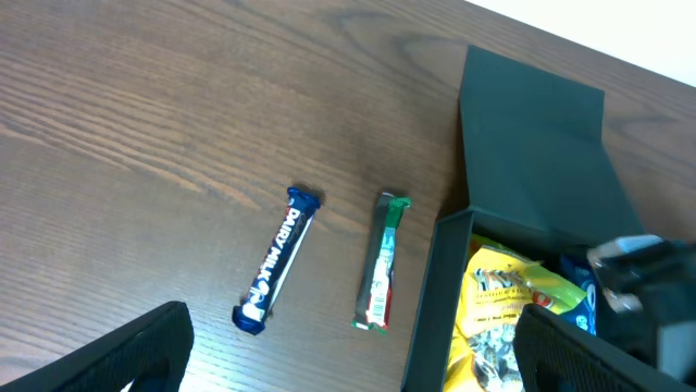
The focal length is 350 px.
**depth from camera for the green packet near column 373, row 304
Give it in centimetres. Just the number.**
34.2

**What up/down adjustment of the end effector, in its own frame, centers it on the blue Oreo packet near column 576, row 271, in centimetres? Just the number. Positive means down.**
16.1

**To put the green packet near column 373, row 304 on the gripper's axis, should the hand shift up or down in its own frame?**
down

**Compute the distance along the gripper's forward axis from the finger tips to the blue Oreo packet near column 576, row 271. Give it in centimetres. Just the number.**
22.6

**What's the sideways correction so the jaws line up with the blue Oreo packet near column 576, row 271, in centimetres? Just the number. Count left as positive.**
-23.8

